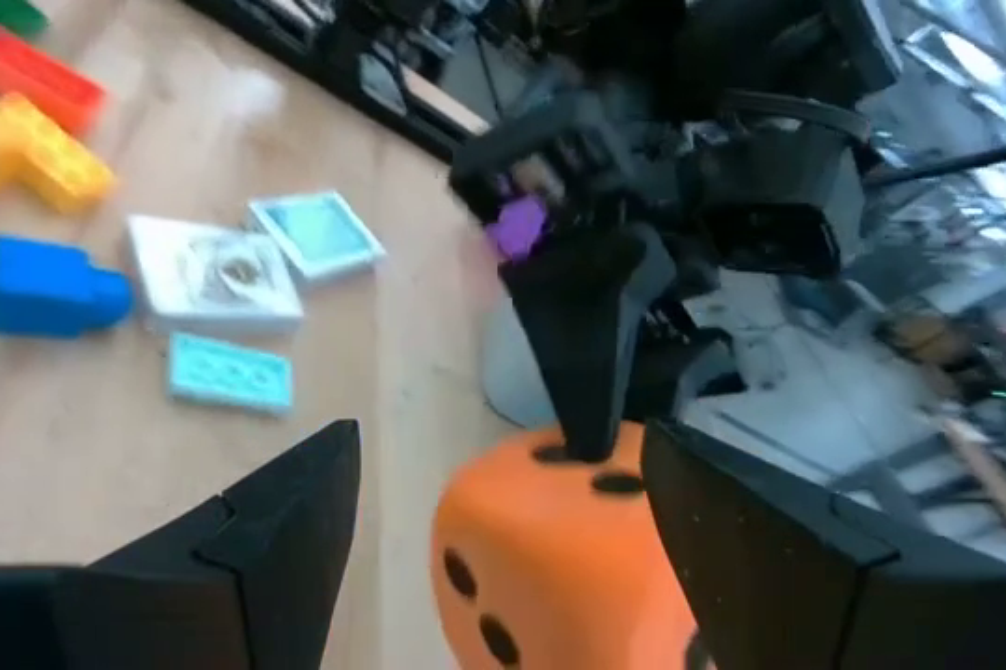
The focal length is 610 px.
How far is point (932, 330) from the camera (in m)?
3.656
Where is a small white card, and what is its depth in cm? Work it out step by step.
Pixel: (332, 248)
Opposite edges: (288, 196), (351, 272)
Apparent size = √((351 - 288)² + (272 - 196)²) = 99 px
Actual size ≈ 7.0 cm
Distance = focal length × actual size / apparent size = 610 × 7.0 / 99 = 43.1 cm
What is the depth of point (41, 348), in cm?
27.6
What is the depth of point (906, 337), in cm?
377.0
